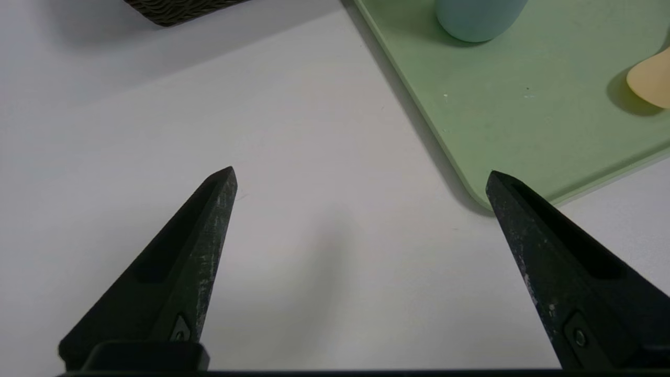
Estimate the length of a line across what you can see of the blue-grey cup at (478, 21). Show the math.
True span ≈ 5.4 cm
Edges: (439, 21), (514, 21)
Span in pixels = 514 - 439 = 75 px
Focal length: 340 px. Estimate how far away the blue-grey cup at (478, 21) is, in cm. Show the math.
Depth = focal length · true span / span in pixels = 340 · 5.4 / 75 = 24.5 cm
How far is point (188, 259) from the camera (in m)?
0.079
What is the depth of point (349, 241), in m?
0.227
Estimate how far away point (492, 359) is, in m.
0.199
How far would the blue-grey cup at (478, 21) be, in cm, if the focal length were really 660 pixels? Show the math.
Depth = focal length · true span / span in pixels = 660 · 5.4 / 75 = 47.5 cm
